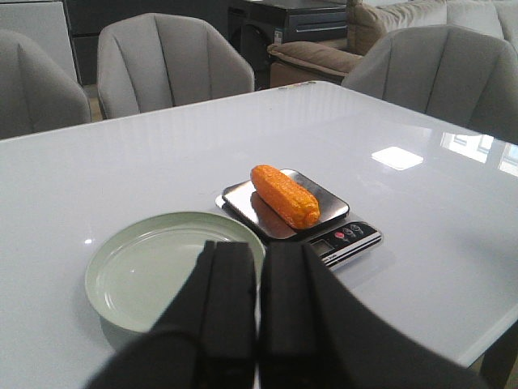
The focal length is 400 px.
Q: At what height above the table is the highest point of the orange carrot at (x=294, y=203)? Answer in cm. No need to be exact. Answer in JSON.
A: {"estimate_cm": 8}
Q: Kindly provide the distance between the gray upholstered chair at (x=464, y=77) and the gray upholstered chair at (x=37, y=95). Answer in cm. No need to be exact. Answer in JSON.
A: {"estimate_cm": 113}
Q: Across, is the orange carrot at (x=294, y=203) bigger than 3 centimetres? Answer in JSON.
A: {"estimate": true}
